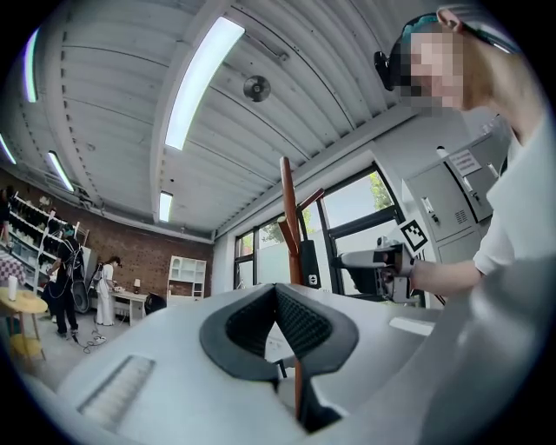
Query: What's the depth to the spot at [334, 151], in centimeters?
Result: 155.3 centimeters
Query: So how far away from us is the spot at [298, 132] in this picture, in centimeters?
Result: 145.9 centimeters
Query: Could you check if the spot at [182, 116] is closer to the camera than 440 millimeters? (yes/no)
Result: No
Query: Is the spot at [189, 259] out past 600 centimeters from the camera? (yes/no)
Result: No
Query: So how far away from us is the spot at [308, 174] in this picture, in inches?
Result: 73.1 inches
